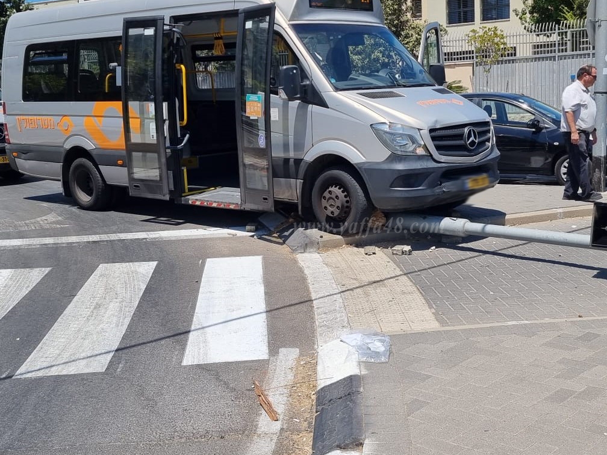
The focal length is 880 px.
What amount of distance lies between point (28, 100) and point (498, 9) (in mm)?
33242

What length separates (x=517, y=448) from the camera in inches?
169

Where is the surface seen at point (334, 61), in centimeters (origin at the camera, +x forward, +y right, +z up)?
(974, 35, 185)

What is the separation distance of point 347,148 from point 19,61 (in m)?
6.41

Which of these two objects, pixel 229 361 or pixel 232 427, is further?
pixel 229 361

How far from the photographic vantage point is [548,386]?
506 cm

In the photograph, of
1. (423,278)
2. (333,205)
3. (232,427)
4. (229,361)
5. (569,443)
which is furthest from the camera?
(333,205)

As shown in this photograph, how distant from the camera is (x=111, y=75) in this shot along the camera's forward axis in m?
11.8

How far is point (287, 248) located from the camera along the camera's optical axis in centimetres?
998

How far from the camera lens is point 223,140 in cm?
1273

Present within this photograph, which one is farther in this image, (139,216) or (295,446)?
(139,216)

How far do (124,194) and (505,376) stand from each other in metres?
9.11

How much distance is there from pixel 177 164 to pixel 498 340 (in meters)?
6.30

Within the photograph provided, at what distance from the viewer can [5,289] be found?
8.64 meters

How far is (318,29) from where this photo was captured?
9.91m

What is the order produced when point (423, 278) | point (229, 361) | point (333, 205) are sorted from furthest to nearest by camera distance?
1. point (333, 205)
2. point (423, 278)
3. point (229, 361)

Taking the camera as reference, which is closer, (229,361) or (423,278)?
(229,361)

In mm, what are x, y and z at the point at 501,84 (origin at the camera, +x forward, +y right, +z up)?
(29709, 6816, 4913)

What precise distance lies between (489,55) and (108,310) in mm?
23905

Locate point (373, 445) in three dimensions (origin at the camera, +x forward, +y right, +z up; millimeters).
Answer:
(4474, 361, -1117)

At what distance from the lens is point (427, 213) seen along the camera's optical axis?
10.0 meters

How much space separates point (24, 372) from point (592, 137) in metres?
8.21

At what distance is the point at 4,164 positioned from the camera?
1648 centimetres
